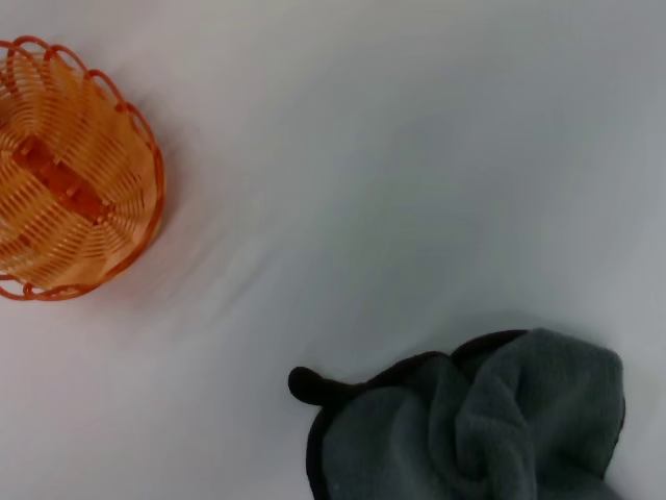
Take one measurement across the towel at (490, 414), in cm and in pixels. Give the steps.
Actual size ≈ 14.2 cm
Endpoints: (318, 414), (623, 414)
Apparent size = 623 - 318 = 305 px
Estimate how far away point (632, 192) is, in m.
0.324
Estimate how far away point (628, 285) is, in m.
0.322
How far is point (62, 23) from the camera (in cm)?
34.5
